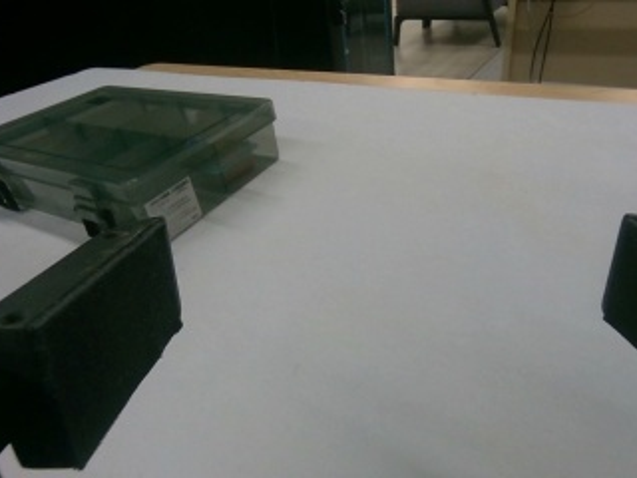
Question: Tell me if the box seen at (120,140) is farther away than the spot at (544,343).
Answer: yes

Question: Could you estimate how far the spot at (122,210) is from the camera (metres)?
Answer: 0.266

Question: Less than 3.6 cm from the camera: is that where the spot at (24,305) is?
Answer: no

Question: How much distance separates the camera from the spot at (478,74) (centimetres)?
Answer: 251.6

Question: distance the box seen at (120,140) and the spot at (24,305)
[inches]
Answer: 11.6

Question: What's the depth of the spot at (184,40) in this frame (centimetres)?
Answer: 130.7

